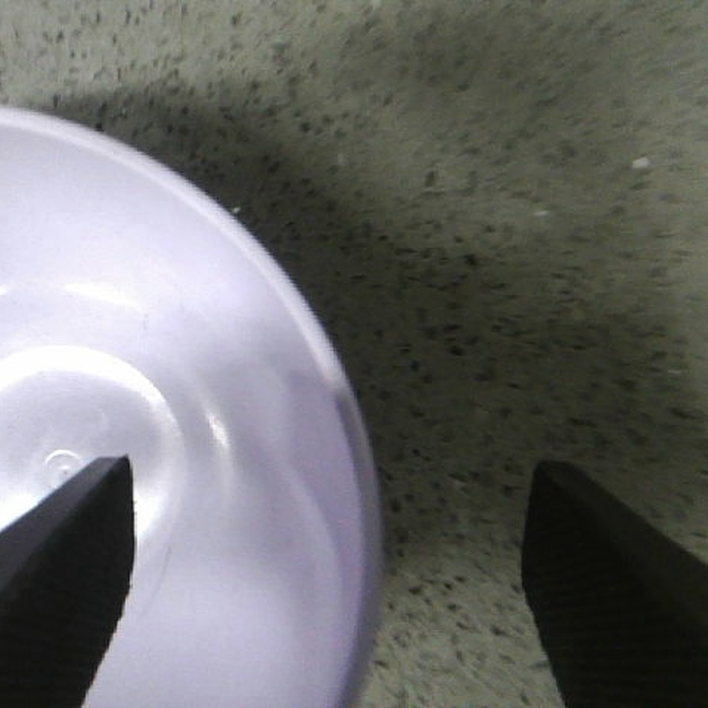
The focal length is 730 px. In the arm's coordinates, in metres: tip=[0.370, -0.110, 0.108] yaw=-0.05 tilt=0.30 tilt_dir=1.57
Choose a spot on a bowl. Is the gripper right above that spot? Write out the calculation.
Bowl: pixel (74, 310)
Going straight down, the gripper lands at: (337, 514)
Gap right in the image ~ -0.056 m
Gap up in the image ~ 0.031 m
Image right, in the arm's axes = (cos(yaw), sin(yaw)) = (cos(-0.05), sin(-0.05)) = (0.999, -0.050)
Image up, in the arm's axes = (-sin(yaw), cos(yaw)) = (0.050, 0.999)
Move = gap right * image right + gap up * image up = -0.056 * (0.999, -0.050) + 0.031 * (0.050, 0.999) = (-0.054, 0.034) m
Target = tip + move = (0.370, -0.110) + (-0.054, 0.034) = (0.316, -0.076) m
Length of the move = sqrt((-0.054)**2 + 0.034**2) = 0.064 m
Lined up (within 0.02 m)? 0.064 >= 0.02, so no
